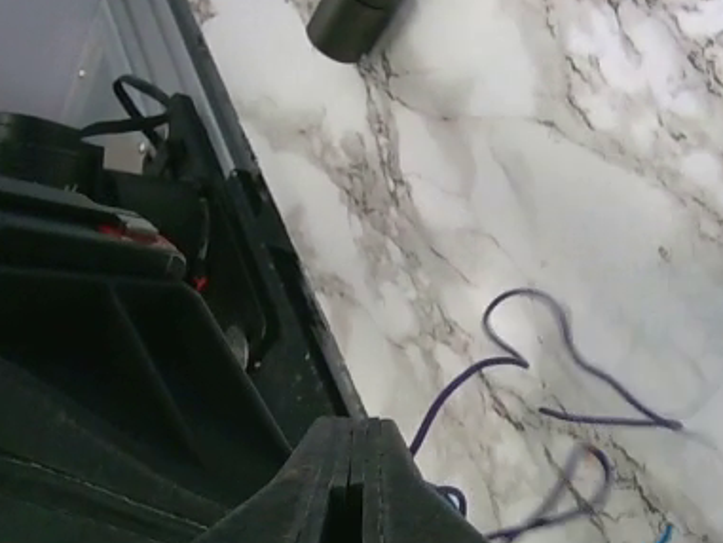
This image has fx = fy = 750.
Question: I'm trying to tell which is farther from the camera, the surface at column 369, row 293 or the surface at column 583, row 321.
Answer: the surface at column 369, row 293

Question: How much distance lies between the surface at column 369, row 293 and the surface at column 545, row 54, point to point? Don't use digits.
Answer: five inches

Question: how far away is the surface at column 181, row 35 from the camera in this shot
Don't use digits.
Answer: twenty inches

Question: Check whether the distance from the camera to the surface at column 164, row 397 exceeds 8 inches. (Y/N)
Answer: N

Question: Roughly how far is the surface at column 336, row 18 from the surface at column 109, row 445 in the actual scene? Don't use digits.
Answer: nine inches

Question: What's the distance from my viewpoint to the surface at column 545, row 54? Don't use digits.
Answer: ten inches

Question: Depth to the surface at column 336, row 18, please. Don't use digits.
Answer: thirteen inches

